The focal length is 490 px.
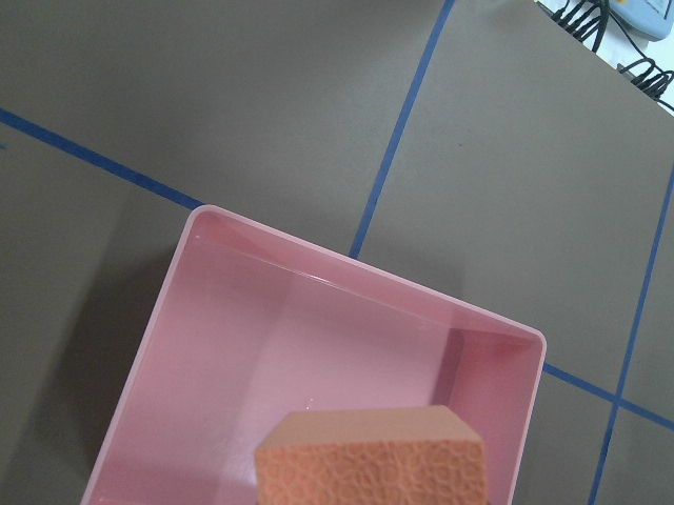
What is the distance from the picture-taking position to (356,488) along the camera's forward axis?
134 mm

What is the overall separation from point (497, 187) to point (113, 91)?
404mm

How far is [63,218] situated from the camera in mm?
392

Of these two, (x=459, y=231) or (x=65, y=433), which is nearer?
(x=65, y=433)

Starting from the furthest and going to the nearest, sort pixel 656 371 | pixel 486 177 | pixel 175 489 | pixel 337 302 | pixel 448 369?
pixel 656 371 → pixel 486 177 → pixel 448 369 → pixel 337 302 → pixel 175 489

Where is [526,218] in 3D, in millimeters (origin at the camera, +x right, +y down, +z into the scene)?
(220, -42, 570)

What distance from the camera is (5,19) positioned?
385 mm

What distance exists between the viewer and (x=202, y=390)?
0.420 m

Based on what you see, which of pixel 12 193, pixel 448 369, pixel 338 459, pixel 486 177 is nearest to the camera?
pixel 338 459

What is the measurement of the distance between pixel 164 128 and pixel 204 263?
4.83 inches

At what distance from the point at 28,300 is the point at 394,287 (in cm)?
28.9

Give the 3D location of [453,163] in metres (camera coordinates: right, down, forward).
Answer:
(0.128, -0.100, 0.536)

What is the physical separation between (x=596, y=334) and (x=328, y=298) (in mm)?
358

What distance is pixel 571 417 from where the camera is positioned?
0.578 metres

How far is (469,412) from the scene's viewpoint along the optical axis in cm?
48.6

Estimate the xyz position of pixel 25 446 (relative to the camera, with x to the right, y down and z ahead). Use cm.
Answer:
(-23.8, 14.7, 37.2)

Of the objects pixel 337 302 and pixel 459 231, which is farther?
pixel 459 231

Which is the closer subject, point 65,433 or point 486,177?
point 65,433

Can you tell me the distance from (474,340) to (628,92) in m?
0.412

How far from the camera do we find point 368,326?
48.2 centimetres

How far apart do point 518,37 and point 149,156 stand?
0.445m

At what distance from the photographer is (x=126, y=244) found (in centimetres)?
40.8

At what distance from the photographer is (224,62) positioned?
44.9cm
